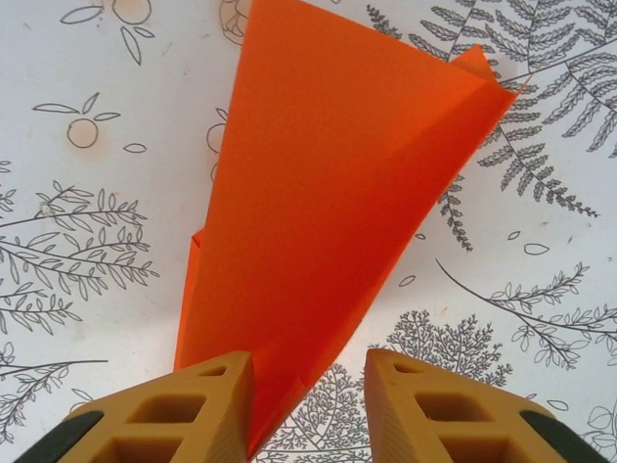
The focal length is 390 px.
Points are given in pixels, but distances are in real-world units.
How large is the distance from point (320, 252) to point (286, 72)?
0.163ft

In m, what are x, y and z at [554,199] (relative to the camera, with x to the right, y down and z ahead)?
(0.079, -0.010, 0.123)

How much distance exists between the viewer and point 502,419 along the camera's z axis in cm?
6.2

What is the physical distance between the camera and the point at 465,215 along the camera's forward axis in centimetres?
12.1

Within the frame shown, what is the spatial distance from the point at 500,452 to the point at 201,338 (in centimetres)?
8.1

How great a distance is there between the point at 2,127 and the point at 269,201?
0.08m

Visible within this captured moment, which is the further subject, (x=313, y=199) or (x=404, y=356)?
(x=313, y=199)

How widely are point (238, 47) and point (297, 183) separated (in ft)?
0.14

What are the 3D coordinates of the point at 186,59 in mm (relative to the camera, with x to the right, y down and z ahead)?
(-34, -48, 106)

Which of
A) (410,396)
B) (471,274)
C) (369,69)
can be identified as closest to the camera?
(410,396)

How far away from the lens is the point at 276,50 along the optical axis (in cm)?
10.1

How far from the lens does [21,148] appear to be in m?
0.11

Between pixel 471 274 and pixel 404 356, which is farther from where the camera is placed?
pixel 471 274

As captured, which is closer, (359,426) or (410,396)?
(410,396)

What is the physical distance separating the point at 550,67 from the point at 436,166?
0.05 meters

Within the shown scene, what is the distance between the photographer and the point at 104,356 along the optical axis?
120mm

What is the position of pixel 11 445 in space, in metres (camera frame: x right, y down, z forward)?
(-0.096, 0.069, 0.123)

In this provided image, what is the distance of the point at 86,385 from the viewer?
0.12m

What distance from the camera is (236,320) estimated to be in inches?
4.40

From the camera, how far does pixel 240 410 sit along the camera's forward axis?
79 mm

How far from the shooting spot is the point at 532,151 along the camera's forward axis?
4.69 inches

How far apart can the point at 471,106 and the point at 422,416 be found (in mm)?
87

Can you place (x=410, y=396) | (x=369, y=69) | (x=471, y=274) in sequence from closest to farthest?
(x=410, y=396) < (x=369, y=69) < (x=471, y=274)
